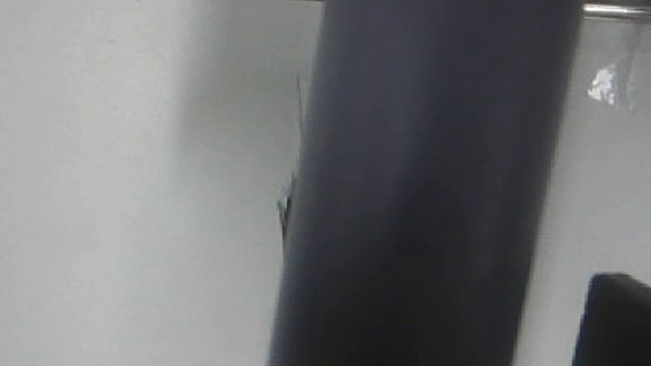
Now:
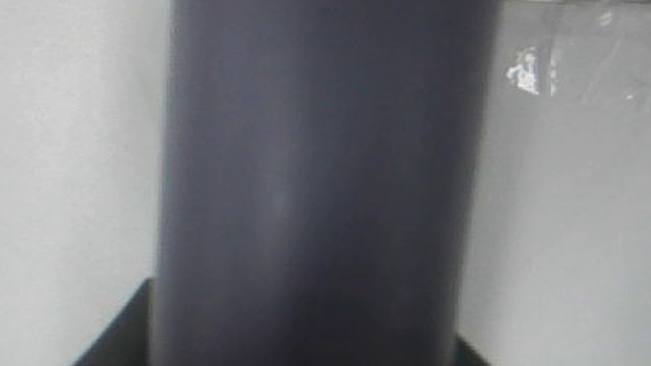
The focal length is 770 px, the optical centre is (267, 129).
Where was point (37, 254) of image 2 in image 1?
[148, 244]
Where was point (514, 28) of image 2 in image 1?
[595, 46]
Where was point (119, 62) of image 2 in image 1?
[228, 72]
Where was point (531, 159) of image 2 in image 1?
[609, 169]
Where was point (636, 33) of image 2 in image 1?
out of view
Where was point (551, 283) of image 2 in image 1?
hidden
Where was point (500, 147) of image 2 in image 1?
[579, 156]
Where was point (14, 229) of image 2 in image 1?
[128, 221]
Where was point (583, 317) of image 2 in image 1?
out of view
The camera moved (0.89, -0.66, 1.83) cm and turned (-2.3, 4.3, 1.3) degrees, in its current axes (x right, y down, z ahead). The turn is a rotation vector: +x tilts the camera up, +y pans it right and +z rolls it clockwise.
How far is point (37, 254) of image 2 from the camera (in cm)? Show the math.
Match in image 1: (148, 244)
Lens distortion: small
Without the rotation = (148, 244) rotated by (2.3, -4.3, -1.3) degrees = (91, 217)
Shift in x = 91 − 37 = 54 px
Pixels from centre = 91 − 267 = -176 px
Depth = (focal length × move right − pixels from centre × move ahead) / shift = (770 × 0.89 − (-176) × 1.83) / 54 = (685.3 − (-322.08)) / 54 = 1007.38 / 54 = 18.7 cm
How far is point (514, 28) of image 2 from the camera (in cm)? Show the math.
Match in image 1: (595, 46)
Lens distortion: small
Without the rotation = (595, 46) rotated by (2.3, -4.3, -1.3) degrees = (528, 11)
Shift in y = 11 − 28 = -17 px
Pixels from centre = 11 − 129 = -118 px
Depth = (focal length × move down − pixels from centre × move ahead) / shift = (770 × (-0.66) − (-118) × 1.83) / (-17) = (-508.2 − (-215.94)) / (-17) = -292.26 / (-17) = 17.2 cm
